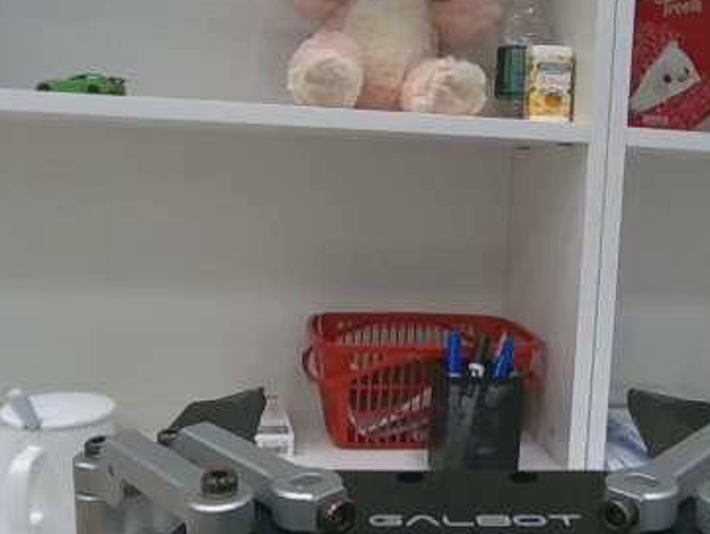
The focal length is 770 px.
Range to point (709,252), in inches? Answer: 39.5
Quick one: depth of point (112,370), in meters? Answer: 0.936
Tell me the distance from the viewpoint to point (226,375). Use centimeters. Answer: 95.0
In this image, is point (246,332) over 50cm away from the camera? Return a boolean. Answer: true
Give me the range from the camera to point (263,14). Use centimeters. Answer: 90.3
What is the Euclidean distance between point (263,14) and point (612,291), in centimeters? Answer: 51.1
